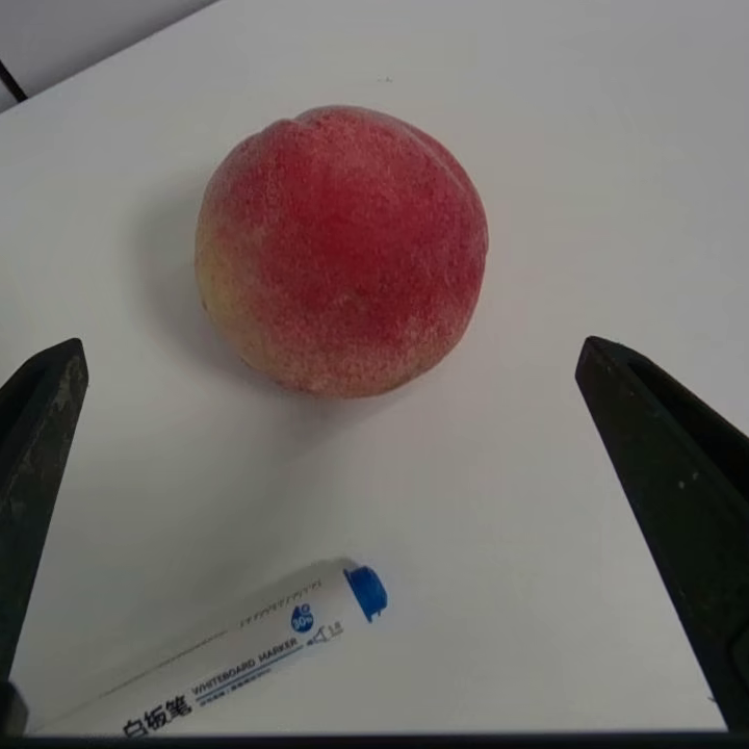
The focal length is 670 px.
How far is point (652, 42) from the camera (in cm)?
22.9
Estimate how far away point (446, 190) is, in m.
0.156
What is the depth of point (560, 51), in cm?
23.0
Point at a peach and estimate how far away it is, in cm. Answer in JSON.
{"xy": [340, 235], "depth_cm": 14.9}
